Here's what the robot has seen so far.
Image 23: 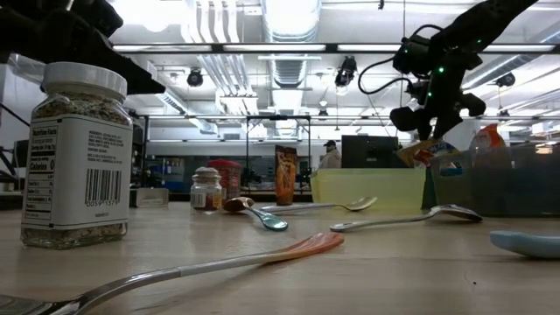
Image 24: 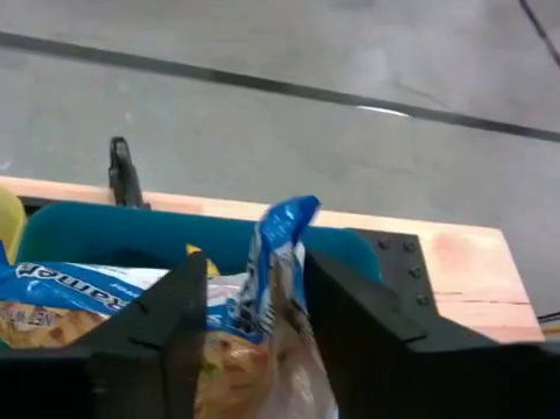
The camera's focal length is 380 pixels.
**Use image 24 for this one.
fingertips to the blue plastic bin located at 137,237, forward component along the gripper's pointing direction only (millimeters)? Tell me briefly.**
Roughly 92 mm ahead of the tips.

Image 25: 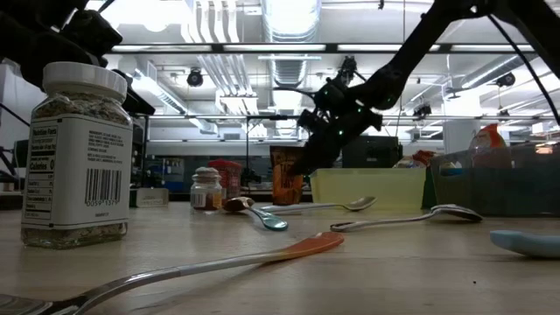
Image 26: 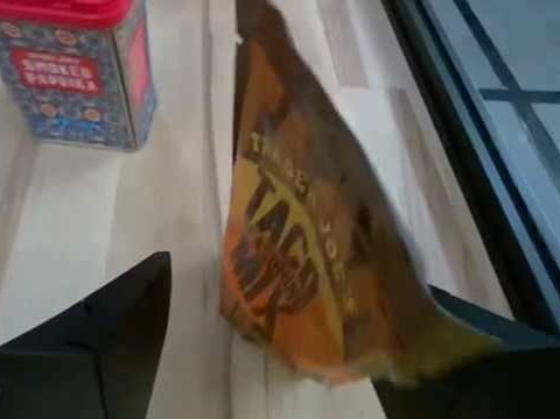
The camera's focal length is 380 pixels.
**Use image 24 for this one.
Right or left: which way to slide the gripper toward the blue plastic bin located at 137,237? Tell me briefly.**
Left.

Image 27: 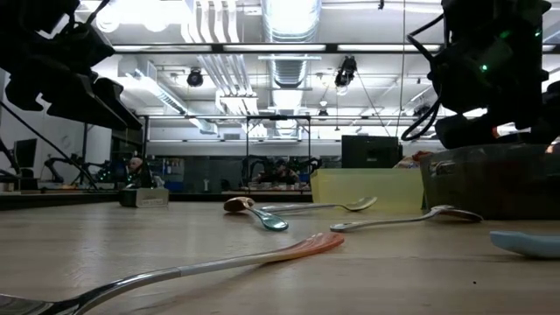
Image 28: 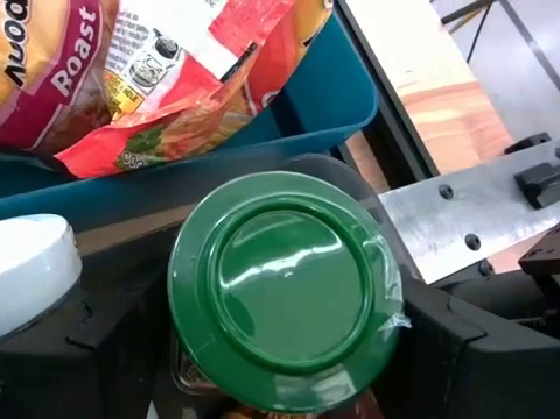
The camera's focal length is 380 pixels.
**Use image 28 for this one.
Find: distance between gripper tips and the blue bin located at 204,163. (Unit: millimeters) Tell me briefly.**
44 mm in a straight line.

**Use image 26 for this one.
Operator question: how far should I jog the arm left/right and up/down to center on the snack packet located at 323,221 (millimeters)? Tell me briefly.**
Just 9 mm to the right and 27 mm up.

